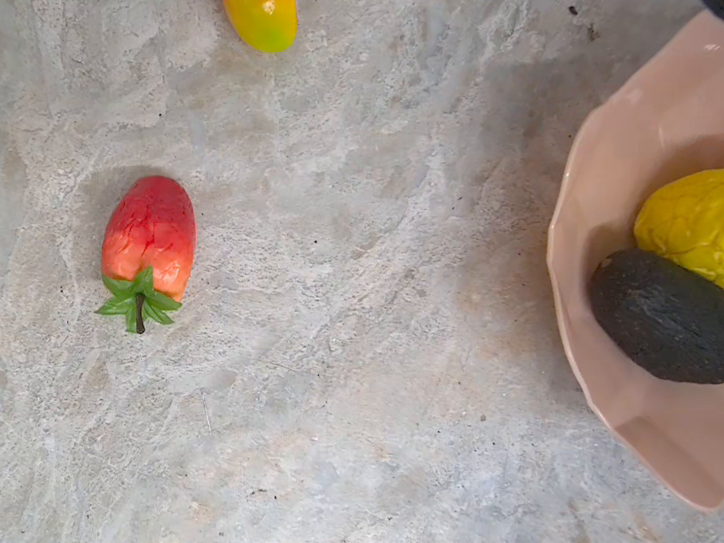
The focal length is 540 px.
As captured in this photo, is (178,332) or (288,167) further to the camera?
(288,167)

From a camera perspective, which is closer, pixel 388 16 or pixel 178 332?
pixel 178 332

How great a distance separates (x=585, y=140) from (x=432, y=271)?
0.104 metres

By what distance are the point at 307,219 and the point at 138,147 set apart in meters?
0.109

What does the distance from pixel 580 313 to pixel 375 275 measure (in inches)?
4.70

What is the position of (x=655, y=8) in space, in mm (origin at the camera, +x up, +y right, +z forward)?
(154, 172, 427)

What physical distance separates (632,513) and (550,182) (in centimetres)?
19.9

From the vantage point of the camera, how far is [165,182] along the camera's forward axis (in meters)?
0.284

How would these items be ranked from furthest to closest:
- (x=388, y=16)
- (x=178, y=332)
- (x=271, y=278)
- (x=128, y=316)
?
(x=388, y=16), (x=271, y=278), (x=178, y=332), (x=128, y=316)

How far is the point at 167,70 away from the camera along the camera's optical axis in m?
0.306

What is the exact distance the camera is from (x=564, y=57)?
1.316 feet

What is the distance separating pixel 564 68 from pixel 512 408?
0.201 meters

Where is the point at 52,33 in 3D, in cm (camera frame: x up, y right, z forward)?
(13.2, -17.8, 28.1)

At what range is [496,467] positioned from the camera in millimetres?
368

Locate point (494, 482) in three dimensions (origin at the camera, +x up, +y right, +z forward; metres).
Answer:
(-0.121, 0.075, 0.367)

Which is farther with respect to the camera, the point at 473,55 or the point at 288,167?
the point at 473,55

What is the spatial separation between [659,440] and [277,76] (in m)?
0.289

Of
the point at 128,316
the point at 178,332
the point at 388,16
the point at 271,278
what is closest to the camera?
the point at 128,316

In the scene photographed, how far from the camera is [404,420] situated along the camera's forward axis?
34.7cm

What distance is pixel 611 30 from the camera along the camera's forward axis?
414mm

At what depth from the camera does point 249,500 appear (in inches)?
12.15

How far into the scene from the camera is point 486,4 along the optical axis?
0.383 m

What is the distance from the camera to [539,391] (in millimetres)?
382
